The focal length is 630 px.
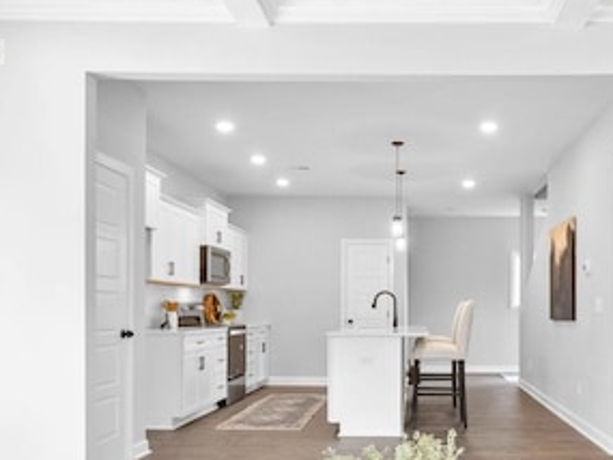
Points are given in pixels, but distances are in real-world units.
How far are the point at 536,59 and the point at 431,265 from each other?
22.3 ft

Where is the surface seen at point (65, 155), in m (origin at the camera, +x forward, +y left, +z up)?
(3.56, 1.19, 0.35)

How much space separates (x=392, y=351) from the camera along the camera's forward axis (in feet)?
16.5

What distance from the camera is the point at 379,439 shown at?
4937 mm

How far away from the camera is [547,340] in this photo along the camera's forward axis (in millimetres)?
6356

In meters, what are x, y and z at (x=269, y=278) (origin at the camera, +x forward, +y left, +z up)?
(8.81, 0.45, -0.69)

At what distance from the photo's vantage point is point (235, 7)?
3.29 m

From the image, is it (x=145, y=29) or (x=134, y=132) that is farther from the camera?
(x=134, y=132)

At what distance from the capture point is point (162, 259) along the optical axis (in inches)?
230

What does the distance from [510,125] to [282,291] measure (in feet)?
14.7

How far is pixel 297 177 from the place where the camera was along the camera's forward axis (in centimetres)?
762

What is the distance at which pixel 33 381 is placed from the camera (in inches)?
136

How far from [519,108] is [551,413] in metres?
3.02

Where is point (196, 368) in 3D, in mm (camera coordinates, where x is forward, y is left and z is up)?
(5903, 966, -1286)

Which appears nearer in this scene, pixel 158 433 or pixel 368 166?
pixel 158 433

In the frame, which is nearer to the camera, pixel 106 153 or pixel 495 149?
pixel 106 153

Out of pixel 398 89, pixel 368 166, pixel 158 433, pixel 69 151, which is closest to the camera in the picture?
pixel 69 151

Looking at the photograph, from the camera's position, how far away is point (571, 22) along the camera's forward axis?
3.13m

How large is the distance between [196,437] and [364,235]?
4.16 metres

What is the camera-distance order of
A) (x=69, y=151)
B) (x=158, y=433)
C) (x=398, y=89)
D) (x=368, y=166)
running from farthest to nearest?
(x=368, y=166), (x=158, y=433), (x=398, y=89), (x=69, y=151)

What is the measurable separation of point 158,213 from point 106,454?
2.25 metres

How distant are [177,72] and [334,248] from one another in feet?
17.5

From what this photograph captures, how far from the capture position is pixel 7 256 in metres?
3.54
